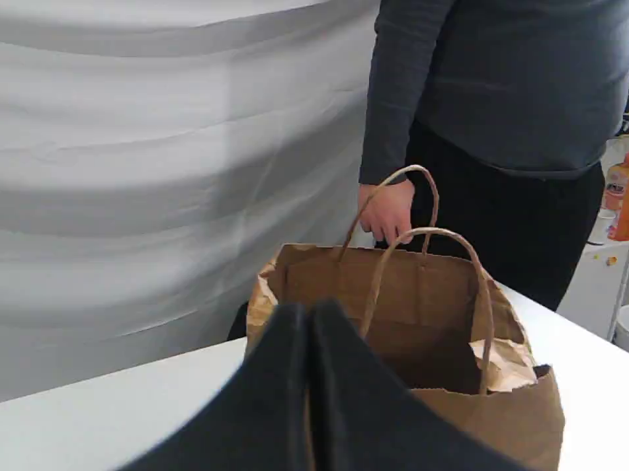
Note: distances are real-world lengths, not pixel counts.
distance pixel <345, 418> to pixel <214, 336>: 1.41 metres
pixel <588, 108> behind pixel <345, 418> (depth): 0.88 metres
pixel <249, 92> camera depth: 1.24 metres
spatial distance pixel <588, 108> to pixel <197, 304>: 0.89 metres
